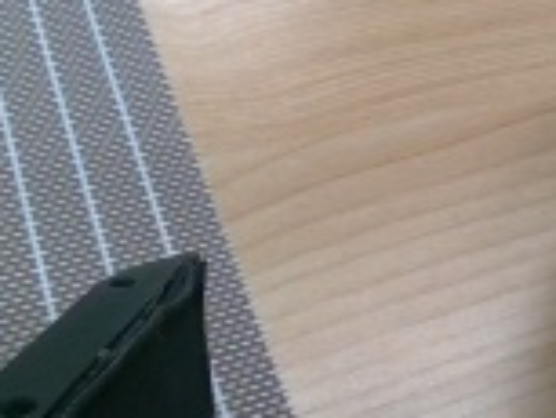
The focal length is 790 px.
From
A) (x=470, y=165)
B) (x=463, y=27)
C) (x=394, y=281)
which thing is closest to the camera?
(x=394, y=281)

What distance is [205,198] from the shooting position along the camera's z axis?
0.615 ft

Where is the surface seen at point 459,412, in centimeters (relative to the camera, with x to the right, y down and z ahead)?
(3.8, 4.3, 16.0)

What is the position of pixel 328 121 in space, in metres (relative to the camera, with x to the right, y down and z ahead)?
(0.014, -0.022, 0.204)

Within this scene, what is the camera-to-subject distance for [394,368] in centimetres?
16.5

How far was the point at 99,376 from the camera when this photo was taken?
0.245ft

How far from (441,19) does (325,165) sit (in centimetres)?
6.7

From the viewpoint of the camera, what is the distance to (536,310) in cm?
17.5

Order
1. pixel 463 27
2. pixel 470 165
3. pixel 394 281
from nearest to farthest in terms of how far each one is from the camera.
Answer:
pixel 394 281
pixel 470 165
pixel 463 27

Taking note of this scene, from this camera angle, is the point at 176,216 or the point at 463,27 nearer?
the point at 176,216

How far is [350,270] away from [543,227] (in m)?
0.05

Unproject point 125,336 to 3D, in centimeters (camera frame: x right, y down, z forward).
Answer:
(-1.4, 1.3, 8.1)

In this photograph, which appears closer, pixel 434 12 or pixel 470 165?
pixel 470 165

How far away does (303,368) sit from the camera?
0.540 ft

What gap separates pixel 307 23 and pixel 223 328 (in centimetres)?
9.6

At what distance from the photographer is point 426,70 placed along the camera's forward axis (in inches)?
8.52

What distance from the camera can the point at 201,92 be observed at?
206 mm

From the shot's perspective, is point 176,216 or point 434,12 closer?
point 176,216

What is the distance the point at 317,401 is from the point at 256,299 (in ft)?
0.09

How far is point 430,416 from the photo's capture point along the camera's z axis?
15.9 centimetres

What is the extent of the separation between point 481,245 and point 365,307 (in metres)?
0.03

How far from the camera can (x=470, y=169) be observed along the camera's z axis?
0.20 m

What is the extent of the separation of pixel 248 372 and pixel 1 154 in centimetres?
7.6
